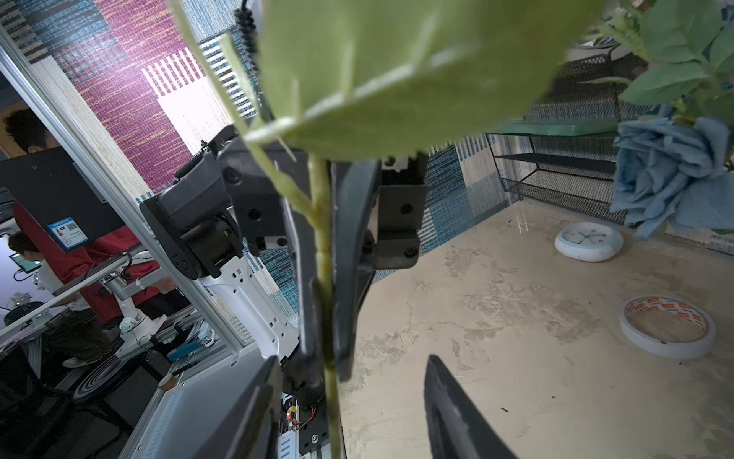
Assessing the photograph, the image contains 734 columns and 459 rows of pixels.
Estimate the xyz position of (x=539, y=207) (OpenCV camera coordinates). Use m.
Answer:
(0.530, -0.056, 0.770)

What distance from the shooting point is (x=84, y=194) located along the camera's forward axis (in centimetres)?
65.4

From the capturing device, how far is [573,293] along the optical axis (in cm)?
50.0

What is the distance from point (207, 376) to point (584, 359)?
0.926 m

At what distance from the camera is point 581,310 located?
18.41 inches

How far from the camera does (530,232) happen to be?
69.5cm

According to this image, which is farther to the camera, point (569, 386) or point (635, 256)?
point (635, 256)

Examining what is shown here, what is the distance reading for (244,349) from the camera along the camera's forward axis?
802 millimetres

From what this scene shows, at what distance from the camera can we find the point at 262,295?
460 millimetres

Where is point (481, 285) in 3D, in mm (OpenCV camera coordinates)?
(284, 130, 616)

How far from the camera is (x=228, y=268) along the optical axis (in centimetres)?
41.5

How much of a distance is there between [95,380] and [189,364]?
1092mm

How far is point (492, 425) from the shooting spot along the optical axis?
0.385m

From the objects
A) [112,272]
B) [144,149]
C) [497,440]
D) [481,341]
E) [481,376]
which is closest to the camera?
[497,440]

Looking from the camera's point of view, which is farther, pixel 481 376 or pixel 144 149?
pixel 144 149

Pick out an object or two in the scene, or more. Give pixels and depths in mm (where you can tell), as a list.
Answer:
- blue label [67,235]: 672 mm
- tape roll [670,326]

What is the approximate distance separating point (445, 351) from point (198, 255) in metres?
0.472

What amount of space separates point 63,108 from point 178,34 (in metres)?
0.287
